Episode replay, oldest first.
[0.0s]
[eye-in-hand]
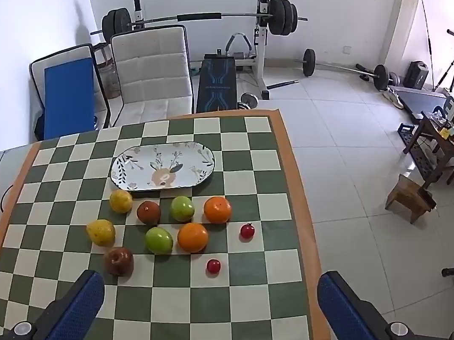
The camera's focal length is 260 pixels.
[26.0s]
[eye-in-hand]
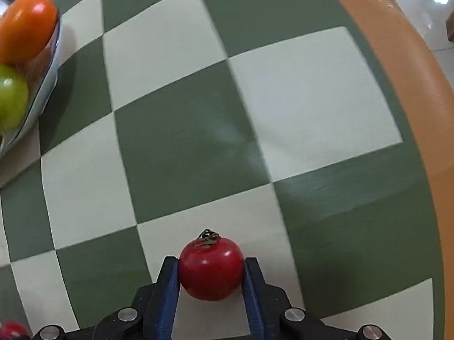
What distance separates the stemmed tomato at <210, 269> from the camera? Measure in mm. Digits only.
106
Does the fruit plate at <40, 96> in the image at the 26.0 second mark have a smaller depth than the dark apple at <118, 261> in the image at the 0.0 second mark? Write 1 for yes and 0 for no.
1
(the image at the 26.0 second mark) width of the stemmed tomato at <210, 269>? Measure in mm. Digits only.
31
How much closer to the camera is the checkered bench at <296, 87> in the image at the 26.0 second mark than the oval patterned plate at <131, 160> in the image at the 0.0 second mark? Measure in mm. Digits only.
587
